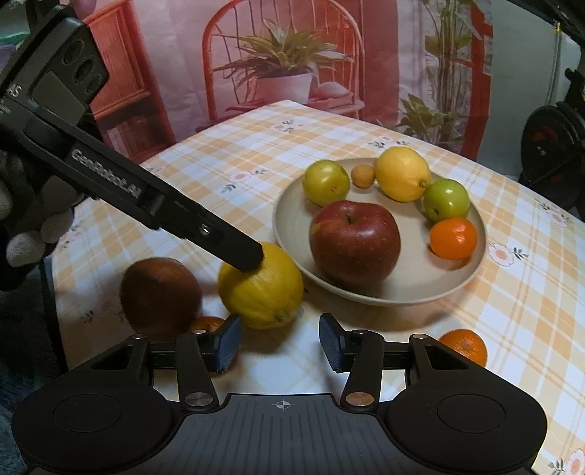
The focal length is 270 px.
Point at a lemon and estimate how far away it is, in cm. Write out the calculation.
Position in the image: (265, 296)
Endpoints: (226, 308), (298, 270)
Apparent size = √((298 - 226)² + (308 - 270)²) = 81 px
Physical size ≈ 5.1 cm
Depth = focal length × physical size / apparent size = 270 × 5.1 / 81 = 17.0 cm
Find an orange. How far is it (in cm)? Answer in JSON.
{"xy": [453, 236], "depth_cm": 18.5}
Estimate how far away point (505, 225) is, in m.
0.22
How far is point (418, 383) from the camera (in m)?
0.06
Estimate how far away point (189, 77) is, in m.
0.54
